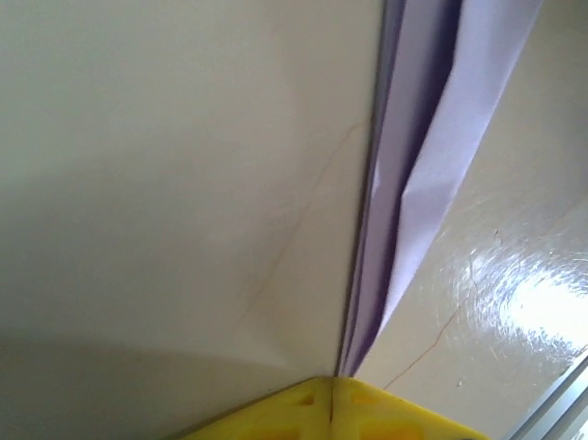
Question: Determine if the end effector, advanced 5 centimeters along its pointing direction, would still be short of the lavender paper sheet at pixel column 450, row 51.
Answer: no

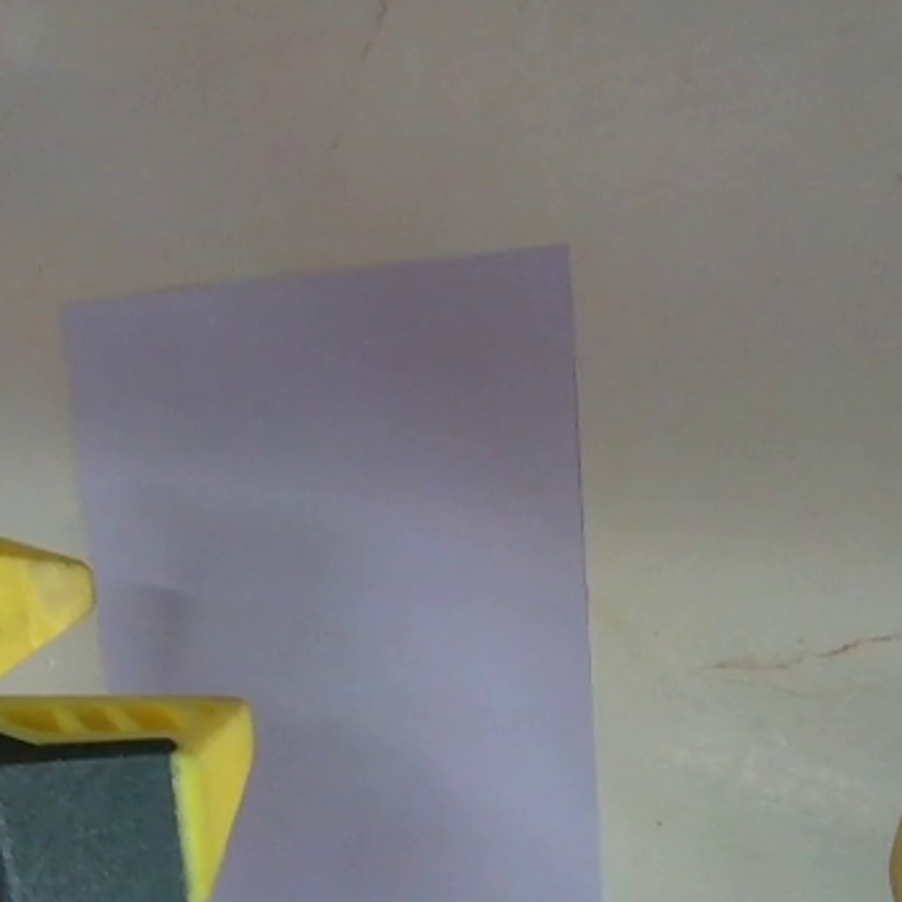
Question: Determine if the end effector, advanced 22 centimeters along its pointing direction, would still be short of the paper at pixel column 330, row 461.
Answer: no

